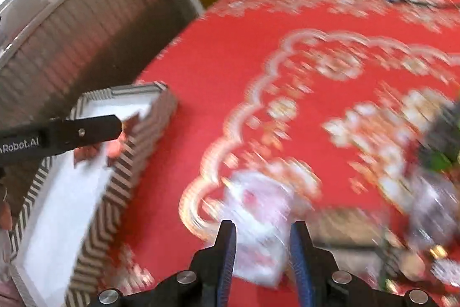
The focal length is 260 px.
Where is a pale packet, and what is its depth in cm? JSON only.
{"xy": [260, 217], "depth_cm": 17.6}
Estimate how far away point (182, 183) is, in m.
0.236
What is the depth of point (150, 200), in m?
0.238
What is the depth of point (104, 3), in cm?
40.9
